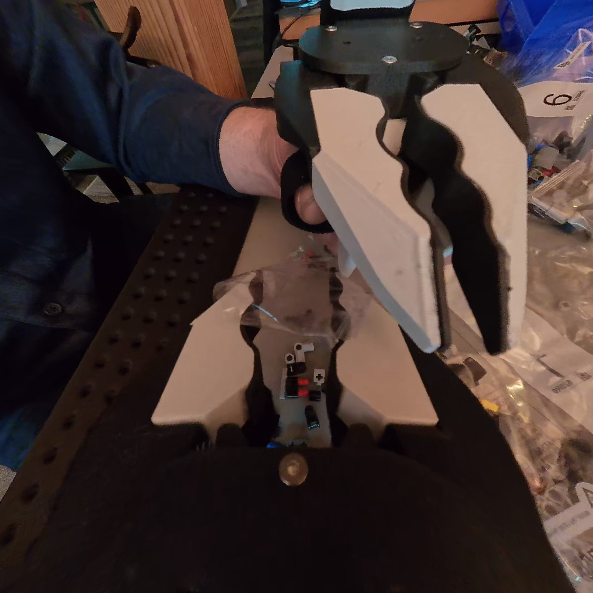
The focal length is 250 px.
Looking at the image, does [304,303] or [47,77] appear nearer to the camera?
[304,303]

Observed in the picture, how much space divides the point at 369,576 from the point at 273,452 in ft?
0.077

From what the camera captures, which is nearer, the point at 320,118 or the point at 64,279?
the point at 320,118

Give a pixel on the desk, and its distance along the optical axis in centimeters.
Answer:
(271, 235), 27.3 centimeters

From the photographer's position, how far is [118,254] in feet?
1.147

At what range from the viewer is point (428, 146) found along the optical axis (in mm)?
90

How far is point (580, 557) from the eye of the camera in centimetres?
12.0

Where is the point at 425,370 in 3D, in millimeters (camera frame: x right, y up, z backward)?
(39, -22, -75)

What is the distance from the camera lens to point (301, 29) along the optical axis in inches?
18.86

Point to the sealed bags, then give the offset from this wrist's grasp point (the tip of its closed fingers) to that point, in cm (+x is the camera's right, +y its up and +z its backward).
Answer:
(545, 401), offset (15.5, -8.0, -0.2)

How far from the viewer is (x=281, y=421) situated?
18.3 cm

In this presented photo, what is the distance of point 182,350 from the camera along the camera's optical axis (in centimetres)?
8.1

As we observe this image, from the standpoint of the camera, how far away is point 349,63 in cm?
9.8

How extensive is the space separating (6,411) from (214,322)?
1.264ft

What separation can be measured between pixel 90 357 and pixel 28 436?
8.48 inches

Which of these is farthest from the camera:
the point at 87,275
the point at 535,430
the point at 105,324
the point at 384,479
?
the point at 87,275

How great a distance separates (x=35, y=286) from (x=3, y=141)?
0.406ft

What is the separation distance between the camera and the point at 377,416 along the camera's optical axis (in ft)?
0.208

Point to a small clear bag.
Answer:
(288,308)

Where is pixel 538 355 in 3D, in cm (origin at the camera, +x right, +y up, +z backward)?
(16.4, -4.0, -16.9)
